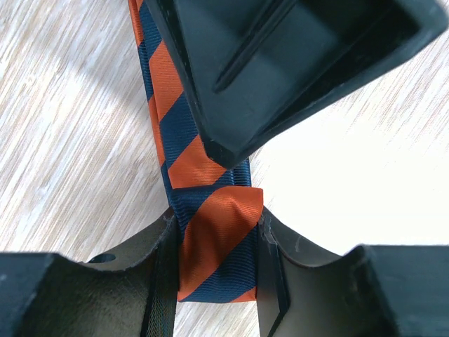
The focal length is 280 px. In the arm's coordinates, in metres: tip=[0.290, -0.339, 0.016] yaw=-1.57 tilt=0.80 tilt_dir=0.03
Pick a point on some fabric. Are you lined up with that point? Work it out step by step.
Fabric: pixel (217, 206)
Spot straight below the gripper: (218, 203)
Error right in the picture ~ 0.001 m
Error up in the picture ~ 0.006 m
Picture right, in the arm's axes = (cos(yaw), sin(yaw)) = (cos(-1.57), sin(-1.57)) = (0.001, -1.000)
Picture up, in the arm's axes = (-sin(yaw), cos(yaw)) = (1.000, 0.001)
Move = error right * picture right + error up * picture up = 0.001 * (0.001, -1.000) + 0.006 * (1.000, 0.001) = (0.006, -0.001) m
Goal = tip + move = (0.290, -0.339) + (0.006, -0.001) = (0.296, -0.340) m
Distance to move = sqrt(0.006**2 + (-0.001)**2) = 0.006 m
Lined up (within 0.02 m)? 0.006 < 0.02, so yes
